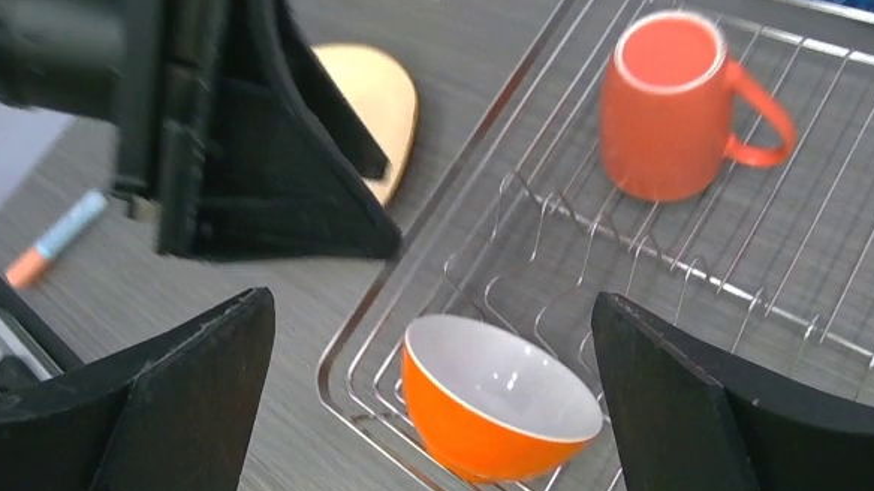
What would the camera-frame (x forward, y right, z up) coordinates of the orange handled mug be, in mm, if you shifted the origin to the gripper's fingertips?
(160, 126, 99)
